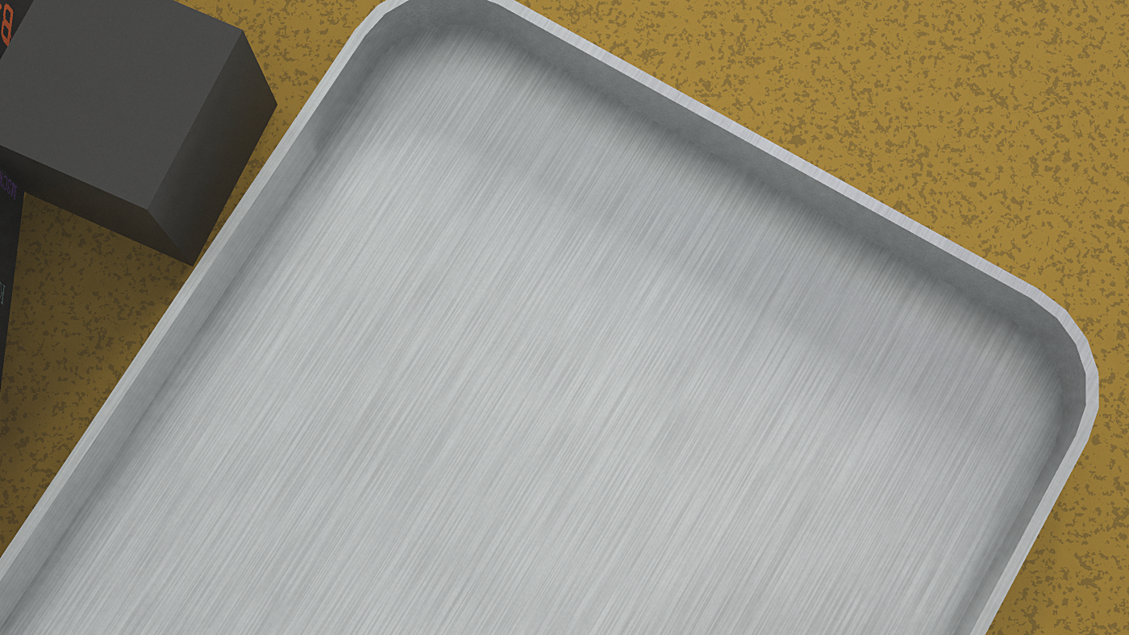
Give me the depth of the cube at (131, 115).
373 mm.
Please tell me the depth of point (601, 231) as seen from the camera.
410 mm.
Tell me the distance between point (133, 292) and the cube at (131, 115).
54 mm.
Find the distance between point (451, 87) and the camera.
419 mm.
If I'm looking through this camera, how far away is point (930, 450)?
397 mm.
I'd like the distance from the camera to point (133, 292).
411 mm.
